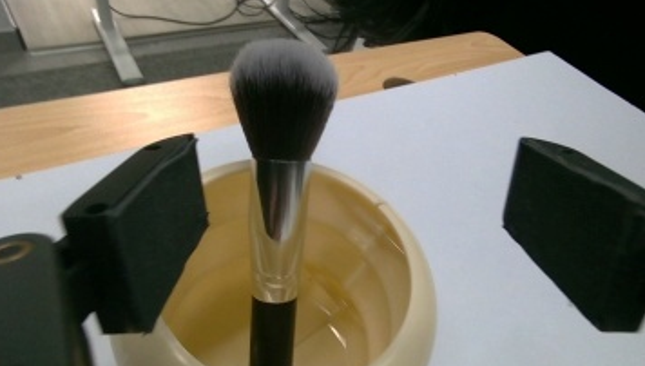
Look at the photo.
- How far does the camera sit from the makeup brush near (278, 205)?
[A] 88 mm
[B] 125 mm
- B
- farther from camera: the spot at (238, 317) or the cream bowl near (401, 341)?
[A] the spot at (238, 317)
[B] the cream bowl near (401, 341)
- A
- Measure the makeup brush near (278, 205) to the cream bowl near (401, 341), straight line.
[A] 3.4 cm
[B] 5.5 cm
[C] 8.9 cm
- B
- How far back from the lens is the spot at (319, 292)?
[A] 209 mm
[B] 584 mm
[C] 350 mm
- A
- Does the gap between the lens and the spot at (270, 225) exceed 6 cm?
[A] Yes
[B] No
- A
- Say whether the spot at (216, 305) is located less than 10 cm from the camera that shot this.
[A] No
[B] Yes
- A
